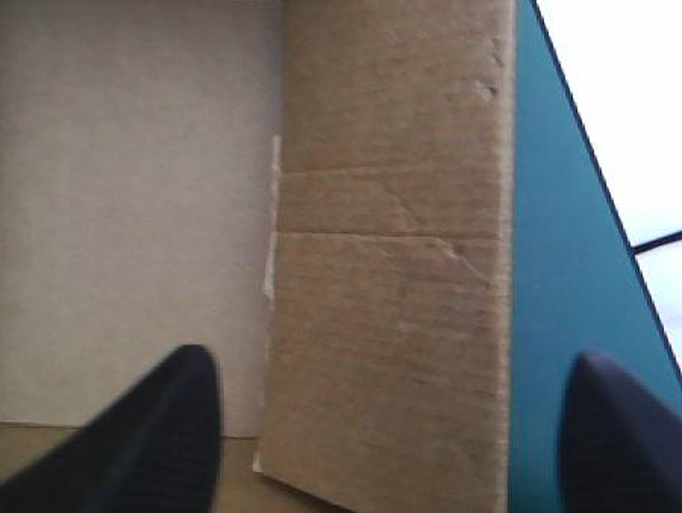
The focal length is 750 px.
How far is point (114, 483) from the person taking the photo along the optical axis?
0.082 m

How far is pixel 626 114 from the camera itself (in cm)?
34.4

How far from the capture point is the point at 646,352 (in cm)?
30.2

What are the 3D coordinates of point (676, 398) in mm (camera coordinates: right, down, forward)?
(134, 57, 300)

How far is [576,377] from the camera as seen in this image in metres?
0.110

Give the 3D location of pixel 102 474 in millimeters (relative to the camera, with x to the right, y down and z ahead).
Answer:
(-25, 23, 84)

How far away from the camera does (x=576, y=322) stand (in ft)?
1.010

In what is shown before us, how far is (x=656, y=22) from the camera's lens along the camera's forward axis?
341 millimetres

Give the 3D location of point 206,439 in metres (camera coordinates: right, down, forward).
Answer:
(-0.020, 0.027, 0.115)

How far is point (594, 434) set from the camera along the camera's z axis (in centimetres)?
10.4

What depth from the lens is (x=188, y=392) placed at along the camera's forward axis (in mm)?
105

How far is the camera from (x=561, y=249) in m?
0.309

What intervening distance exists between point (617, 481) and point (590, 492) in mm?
11
